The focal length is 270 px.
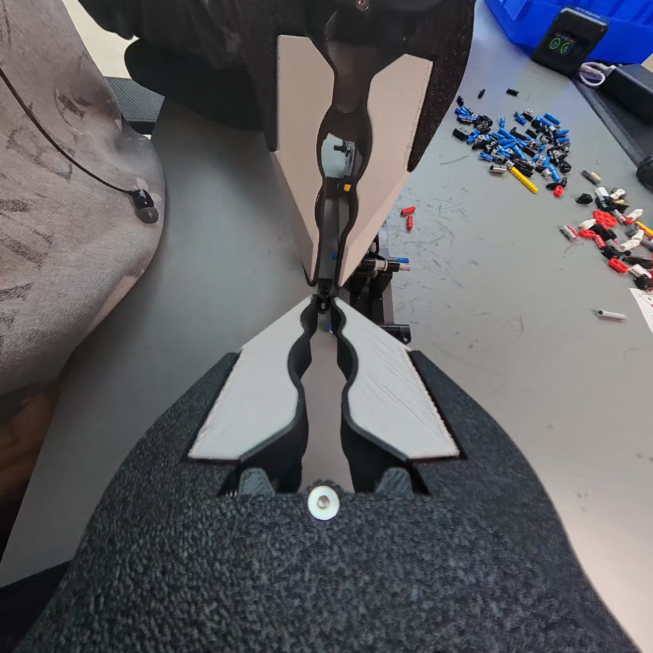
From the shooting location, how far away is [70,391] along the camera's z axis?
160 millimetres

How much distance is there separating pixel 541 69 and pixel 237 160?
0.54m

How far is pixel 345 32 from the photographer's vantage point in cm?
11.8

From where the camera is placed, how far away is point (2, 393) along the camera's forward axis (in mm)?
133

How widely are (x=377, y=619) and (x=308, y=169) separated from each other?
14.5cm

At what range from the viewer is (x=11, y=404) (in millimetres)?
145

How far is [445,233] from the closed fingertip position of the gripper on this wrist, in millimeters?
172

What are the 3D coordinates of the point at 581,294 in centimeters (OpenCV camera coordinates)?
(23.2, -3.0, 25.0)

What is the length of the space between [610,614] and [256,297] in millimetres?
198

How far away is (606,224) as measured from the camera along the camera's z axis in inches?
11.57

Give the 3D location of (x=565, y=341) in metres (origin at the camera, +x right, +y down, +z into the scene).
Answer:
(0.196, 0.012, 0.225)

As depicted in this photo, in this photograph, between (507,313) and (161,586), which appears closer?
(161,586)

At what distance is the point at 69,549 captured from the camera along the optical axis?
132mm

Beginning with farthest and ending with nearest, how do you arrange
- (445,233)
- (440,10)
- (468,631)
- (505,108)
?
(505,108) > (445,233) > (440,10) > (468,631)

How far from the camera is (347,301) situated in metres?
0.21

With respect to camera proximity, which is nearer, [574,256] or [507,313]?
[507,313]

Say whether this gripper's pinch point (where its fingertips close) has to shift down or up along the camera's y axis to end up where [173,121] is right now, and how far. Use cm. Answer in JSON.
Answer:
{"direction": "up", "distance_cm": 18.7}

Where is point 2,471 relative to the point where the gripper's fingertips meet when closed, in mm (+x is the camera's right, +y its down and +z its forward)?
(-204, 106, 20)

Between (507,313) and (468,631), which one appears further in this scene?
(507,313)

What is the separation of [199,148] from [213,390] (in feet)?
0.90

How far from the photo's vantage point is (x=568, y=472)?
181mm

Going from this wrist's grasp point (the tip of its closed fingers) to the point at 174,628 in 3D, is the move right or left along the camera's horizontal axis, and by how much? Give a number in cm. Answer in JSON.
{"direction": "left", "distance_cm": 2.1}

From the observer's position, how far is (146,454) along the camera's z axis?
6.4cm

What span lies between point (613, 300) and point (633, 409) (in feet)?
0.34

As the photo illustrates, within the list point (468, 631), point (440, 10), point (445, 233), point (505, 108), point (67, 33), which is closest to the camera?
point (468, 631)

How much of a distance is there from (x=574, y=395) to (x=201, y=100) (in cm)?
42.0

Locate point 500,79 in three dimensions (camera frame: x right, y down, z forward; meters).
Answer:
(0.261, -0.371, 0.411)
